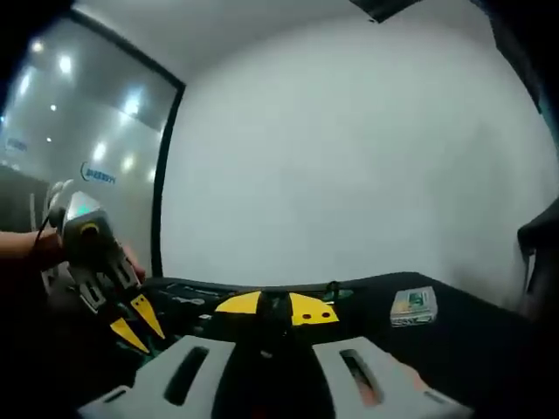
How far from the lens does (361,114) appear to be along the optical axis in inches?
24.64

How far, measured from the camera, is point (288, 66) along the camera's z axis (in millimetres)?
816

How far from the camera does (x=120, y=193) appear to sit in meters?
0.75

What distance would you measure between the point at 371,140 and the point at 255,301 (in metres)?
0.70

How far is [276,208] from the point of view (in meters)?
0.70

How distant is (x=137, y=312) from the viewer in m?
0.13

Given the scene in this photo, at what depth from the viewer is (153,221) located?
0.96 meters

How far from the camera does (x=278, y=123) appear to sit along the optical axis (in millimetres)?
766

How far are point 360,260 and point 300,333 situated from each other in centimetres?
57.5

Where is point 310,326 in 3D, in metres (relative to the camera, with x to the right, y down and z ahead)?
(0.014, 0.052, 0.068)

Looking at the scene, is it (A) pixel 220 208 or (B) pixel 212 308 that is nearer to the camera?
(B) pixel 212 308

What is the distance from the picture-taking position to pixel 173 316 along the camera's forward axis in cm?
22.4

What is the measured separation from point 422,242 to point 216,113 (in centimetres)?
119.3

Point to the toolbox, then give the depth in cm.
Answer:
[188,302], 31.5 cm

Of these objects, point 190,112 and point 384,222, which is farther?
point 190,112

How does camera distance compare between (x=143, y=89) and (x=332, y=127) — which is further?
(x=143, y=89)

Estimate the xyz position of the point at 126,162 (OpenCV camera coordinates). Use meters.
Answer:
(-0.904, -0.270, 0.796)

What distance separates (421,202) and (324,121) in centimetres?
49.2
